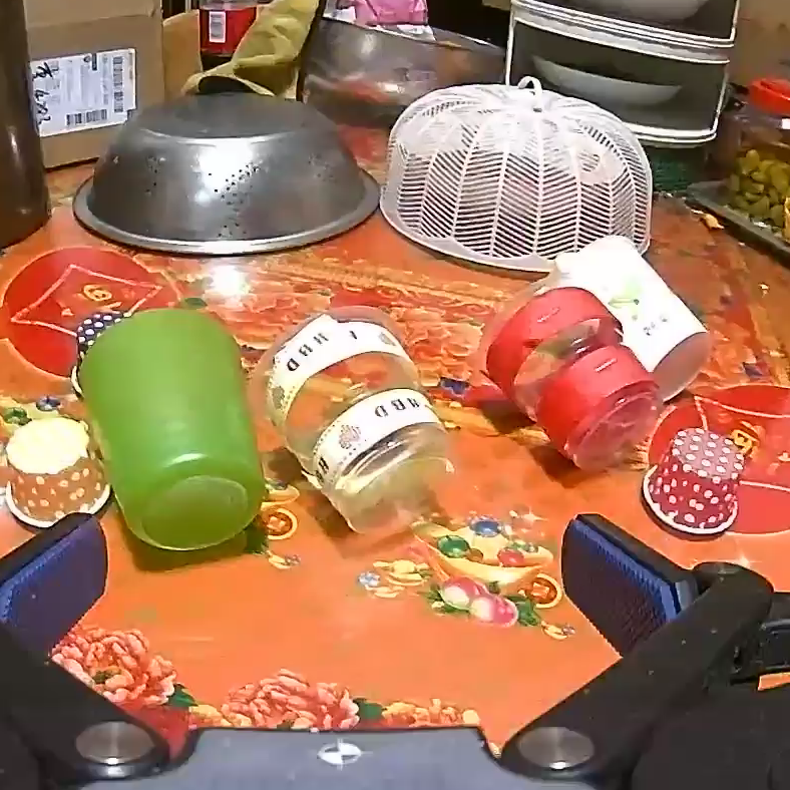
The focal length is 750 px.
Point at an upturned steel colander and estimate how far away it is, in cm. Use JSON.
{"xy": [229, 182], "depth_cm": 52.4}
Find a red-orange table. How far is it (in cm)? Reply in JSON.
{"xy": [334, 624], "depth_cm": 26.6}
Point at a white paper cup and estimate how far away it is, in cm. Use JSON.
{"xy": [635, 303], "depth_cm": 36.5}
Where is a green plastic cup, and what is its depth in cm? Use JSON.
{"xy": [173, 428], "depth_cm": 26.8}
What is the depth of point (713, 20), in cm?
60.5
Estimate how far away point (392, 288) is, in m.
0.485
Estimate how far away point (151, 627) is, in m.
0.259
